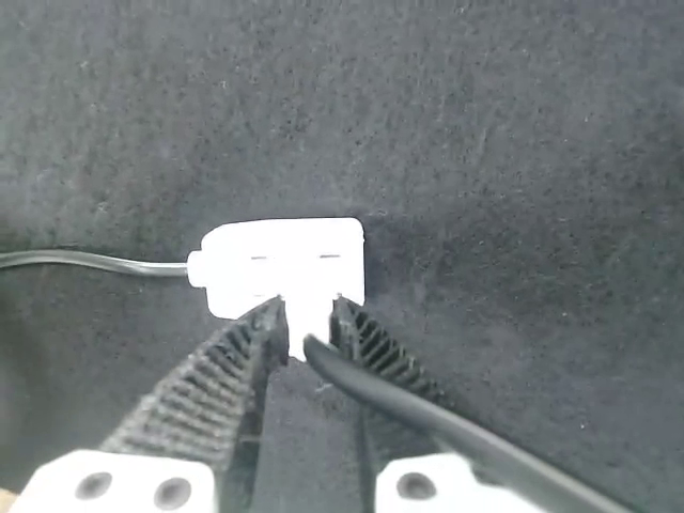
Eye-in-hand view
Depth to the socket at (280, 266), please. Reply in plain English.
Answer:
Its depth is about 13.7 cm.
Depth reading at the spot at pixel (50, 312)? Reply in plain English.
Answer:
17.8 cm.
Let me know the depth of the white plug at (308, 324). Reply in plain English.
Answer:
12.9 cm, roughly.
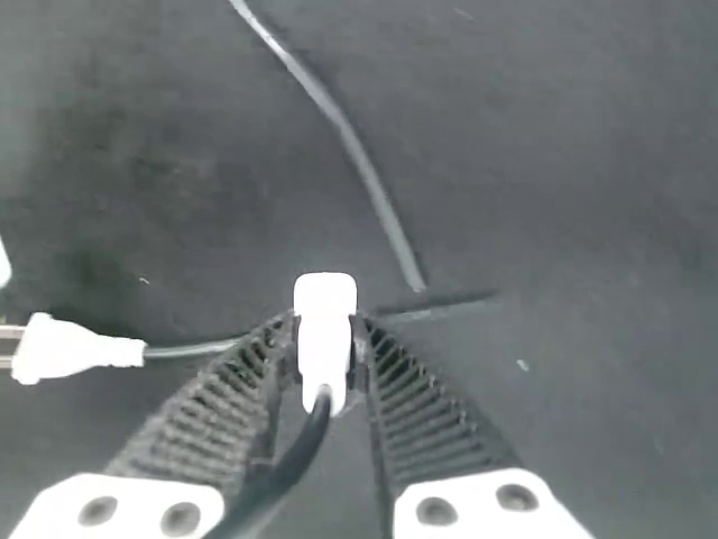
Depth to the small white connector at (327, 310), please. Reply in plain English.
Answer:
Its depth is about 12.4 cm.
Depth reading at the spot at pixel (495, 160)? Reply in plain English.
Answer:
16.9 cm.
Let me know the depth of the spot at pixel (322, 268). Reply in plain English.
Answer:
18.0 cm, roughly.
